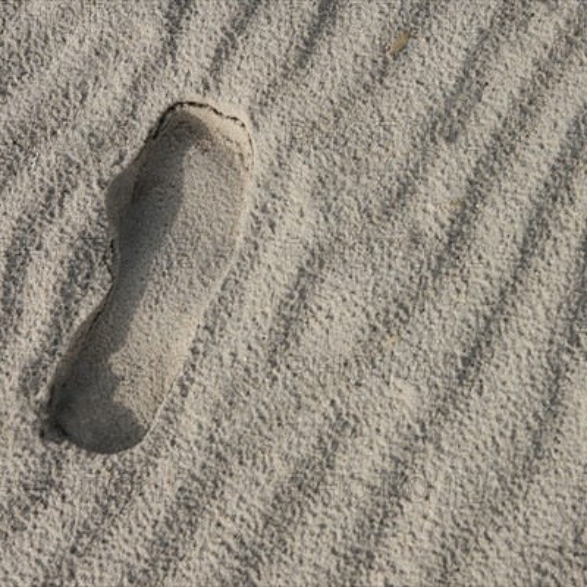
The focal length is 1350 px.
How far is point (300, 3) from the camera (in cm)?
104.4
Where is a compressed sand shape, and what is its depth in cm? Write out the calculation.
Position in the image: (156, 276)
Edges: (91, 449), (217, 112)
Span in the image = √((217 − 91)² + (449 − 112)²) = 360 px
Real span ≈ 27.0 cm
Depth = focal length × real span ÷ span in the image = 1350 × 27.0 ÷ 360 = 101.2 cm
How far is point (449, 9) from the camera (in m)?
1.039
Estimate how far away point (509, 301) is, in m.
0.980
